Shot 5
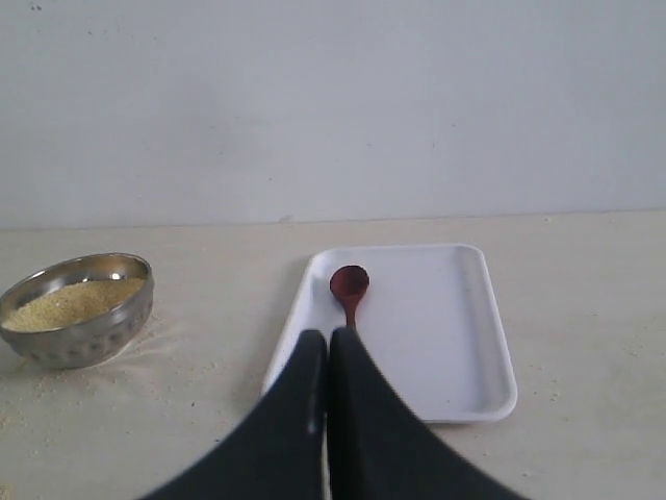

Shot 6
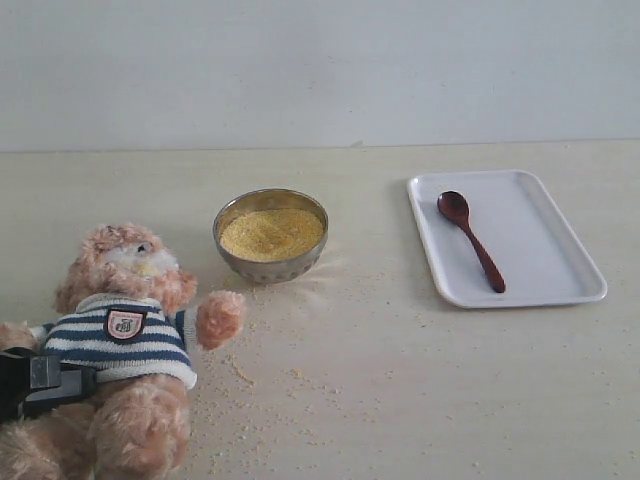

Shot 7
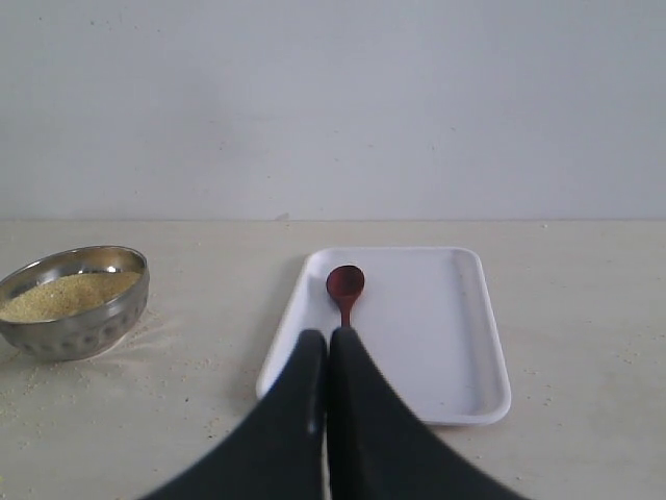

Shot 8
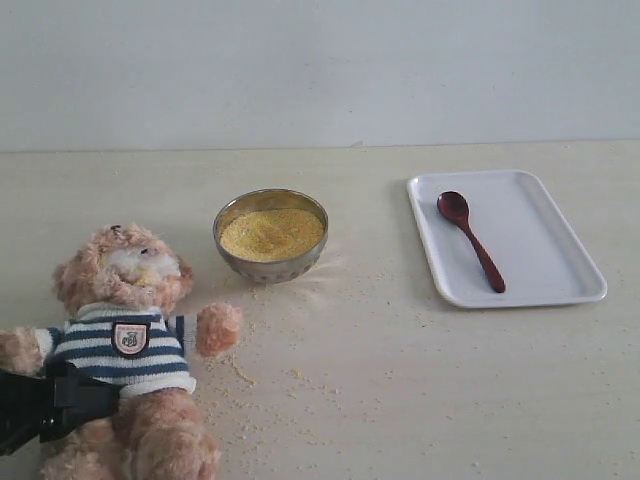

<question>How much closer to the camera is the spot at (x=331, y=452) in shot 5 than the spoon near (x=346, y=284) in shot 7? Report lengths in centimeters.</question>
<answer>43.4 cm</answer>
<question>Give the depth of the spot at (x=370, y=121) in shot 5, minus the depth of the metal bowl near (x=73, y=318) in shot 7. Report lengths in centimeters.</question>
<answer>20.6 cm</answer>
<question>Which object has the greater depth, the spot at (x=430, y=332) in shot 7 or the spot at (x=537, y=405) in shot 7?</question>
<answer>the spot at (x=430, y=332) in shot 7</answer>
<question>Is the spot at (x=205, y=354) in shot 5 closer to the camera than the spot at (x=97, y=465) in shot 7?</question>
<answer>no</answer>
